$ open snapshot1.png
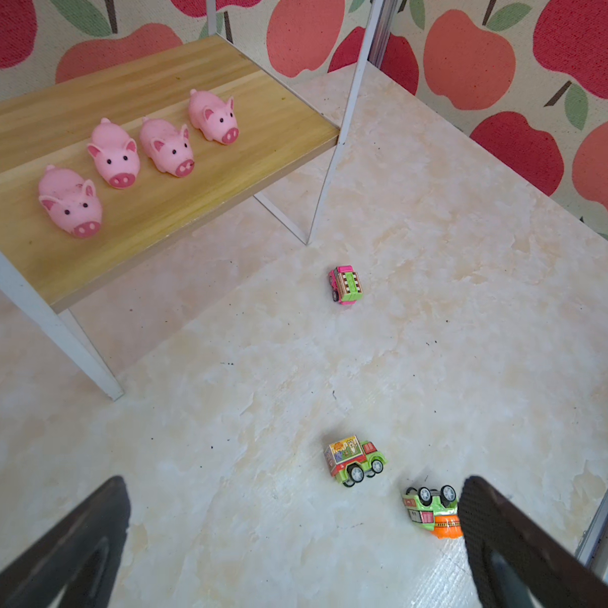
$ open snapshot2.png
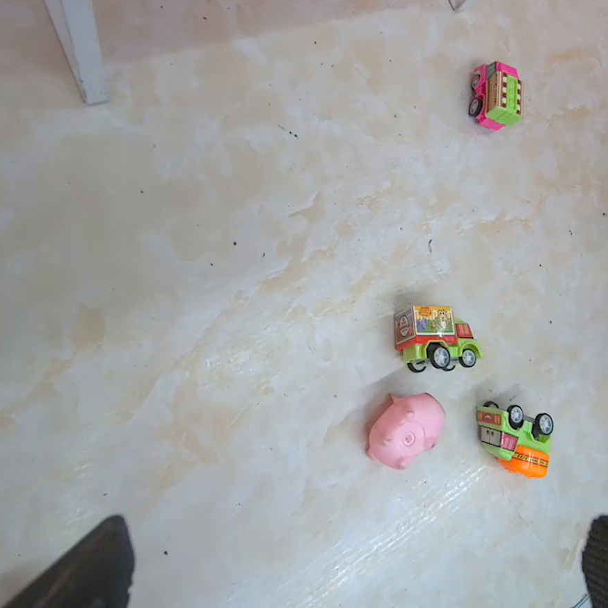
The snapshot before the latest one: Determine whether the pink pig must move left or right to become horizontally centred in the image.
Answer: right
